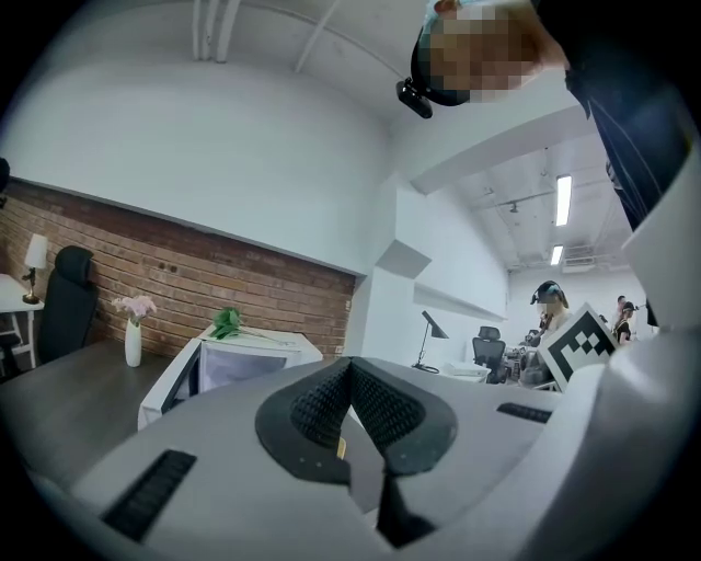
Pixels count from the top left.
Q: The microwave at 236,368 is how far from the camera? [meters] Just the number.
A: 0.560
Q: Which one is more distant from the lens: the surface at 221,159 or the surface at 226,325?
A: surface at 221,159
Q: Give me the depth of the surface at 360,342. [meters] Just the number.
A: 0.945
Q: How do the surface at 380,255 and the surface at 242,300 compare, which is closer to the camera?
A: surface at 242,300
Q: How much farther off is the surface at 446,346 than the surface at 353,290? [meters] Just the number.
A: 0.675
Q: If I drew a straight line from the microwave at 236,368 to the surface at 242,300, how long would it be? [meters] Just the number.
A: 0.348
